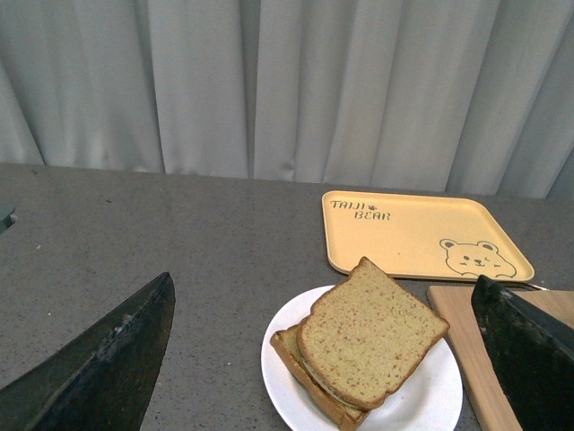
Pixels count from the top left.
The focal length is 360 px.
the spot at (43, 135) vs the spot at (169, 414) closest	the spot at (169, 414)
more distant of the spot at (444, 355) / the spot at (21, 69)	the spot at (21, 69)
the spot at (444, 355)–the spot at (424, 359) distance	2 cm
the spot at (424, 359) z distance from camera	37 cm
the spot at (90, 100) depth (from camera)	68 cm
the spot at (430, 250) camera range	57 cm
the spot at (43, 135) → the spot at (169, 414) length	66 cm
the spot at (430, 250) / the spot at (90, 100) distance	68 cm
